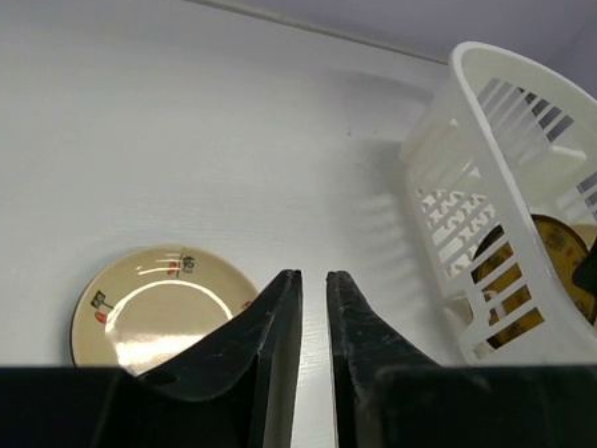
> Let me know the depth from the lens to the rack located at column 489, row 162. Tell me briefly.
Maybe 471mm.
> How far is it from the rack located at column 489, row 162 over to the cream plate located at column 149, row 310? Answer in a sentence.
It comes to 323mm.
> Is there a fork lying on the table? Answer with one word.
No
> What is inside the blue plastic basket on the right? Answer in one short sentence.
The basket is white, not blue, and it holds a brownish round item.
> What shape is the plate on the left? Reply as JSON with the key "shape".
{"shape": "round"}
